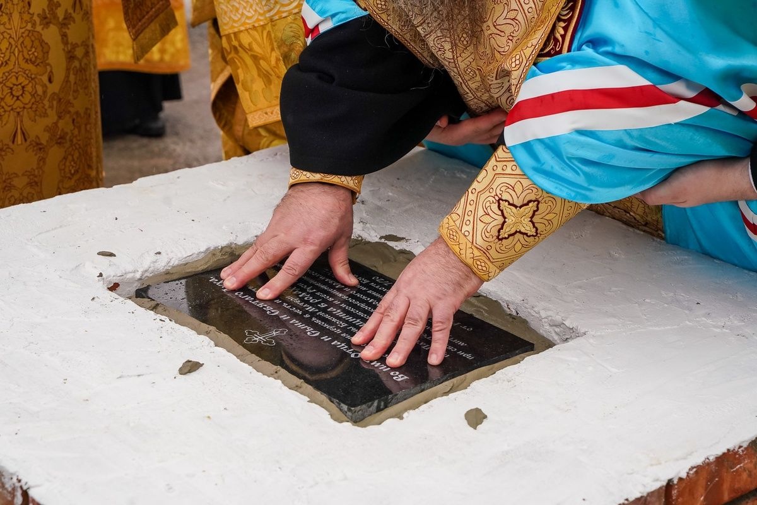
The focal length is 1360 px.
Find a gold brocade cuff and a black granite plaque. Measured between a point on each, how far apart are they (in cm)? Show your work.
Gold brocade cuff: at (503, 217), depth ~ 184.0 cm
Black granite plaque: at (330, 331), depth ~ 187.3 cm
Gap in the image plane ~ 28.1 cm
Depth gap = 187.3 - 184.0 = 3.3 cm
Distance = sqrt(gap in the image plane**2 + depth gap**2) = sqrt(28.1**2 + 3.3**2) = 28.3 cm
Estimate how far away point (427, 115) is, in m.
2.141
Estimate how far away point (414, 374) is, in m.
1.773
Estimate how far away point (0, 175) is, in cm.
245.9
